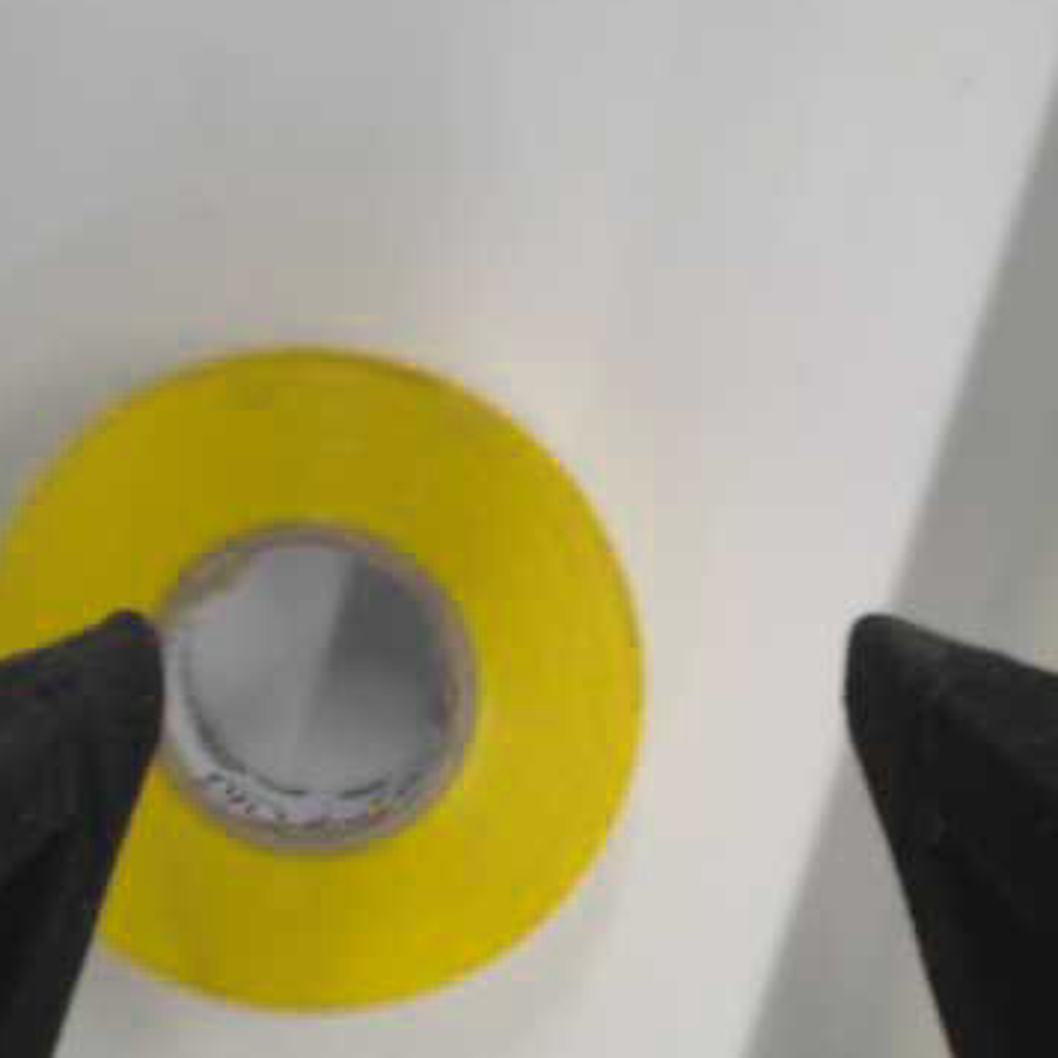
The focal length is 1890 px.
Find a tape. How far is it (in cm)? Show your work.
Pixel: (527, 693)
Edges: (181, 368), (468, 973)
Size in the image = √((468 - 181)² + (973 - 368)²) = 670 px
True size ≈ 7.4 cm
Distance = focal length · true size / size in the image = 1890 · 7.4 / 670 = 20.9 cm
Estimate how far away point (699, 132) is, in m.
0.22
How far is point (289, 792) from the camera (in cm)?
22.0
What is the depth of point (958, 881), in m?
0.14
